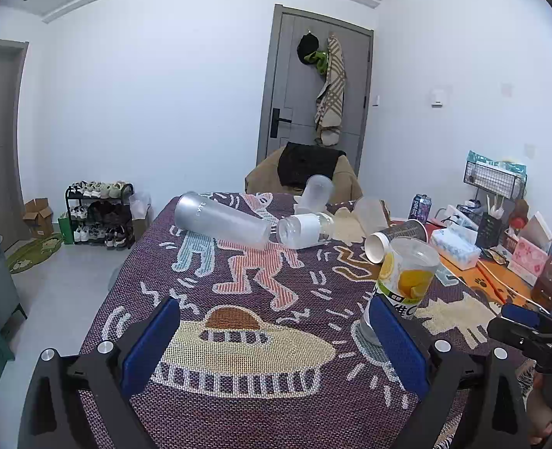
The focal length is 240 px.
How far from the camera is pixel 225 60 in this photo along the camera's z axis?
4.893ft

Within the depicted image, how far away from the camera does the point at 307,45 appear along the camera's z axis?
1482 mm

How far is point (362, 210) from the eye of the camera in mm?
626

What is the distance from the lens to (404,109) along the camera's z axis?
1344mm

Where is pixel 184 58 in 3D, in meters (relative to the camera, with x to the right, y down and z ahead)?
(-0.701, -1.296, 1.415)

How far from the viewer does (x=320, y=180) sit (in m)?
0.67

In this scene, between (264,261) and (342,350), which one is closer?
(342,350)

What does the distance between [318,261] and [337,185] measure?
71.1 cm

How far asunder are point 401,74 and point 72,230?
297.3 centimetres

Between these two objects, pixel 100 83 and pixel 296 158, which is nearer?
pixel 296 158

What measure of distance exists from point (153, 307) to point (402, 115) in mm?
1746

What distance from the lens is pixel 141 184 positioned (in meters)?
1.76

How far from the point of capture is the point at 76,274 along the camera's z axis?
1271mm

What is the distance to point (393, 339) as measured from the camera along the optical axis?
84 mm

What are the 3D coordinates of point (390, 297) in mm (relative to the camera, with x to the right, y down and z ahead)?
(125, 79, 228)

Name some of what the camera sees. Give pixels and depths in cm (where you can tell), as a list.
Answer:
- white band (306, 230)
- shoe rack (98, 215): 156.3 cm
- dark jacket (305, 168): 116.1 cm

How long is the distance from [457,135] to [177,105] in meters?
1.89
